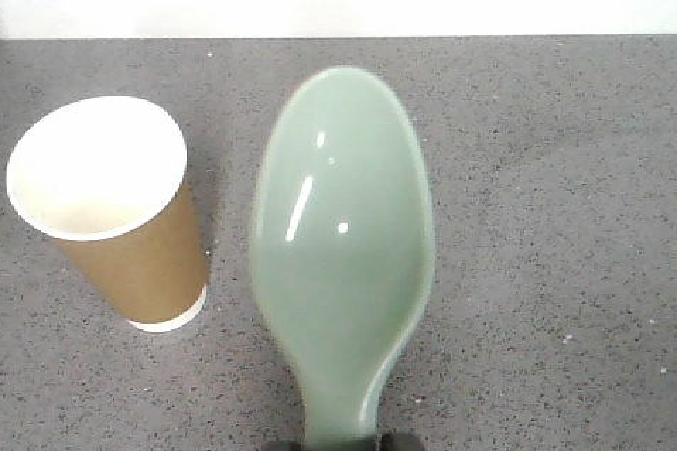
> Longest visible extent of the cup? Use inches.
About 5.1in
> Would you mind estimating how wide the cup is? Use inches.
About 3.2in
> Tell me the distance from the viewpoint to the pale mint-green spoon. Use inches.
About 6.2in
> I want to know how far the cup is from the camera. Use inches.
About 15.4in
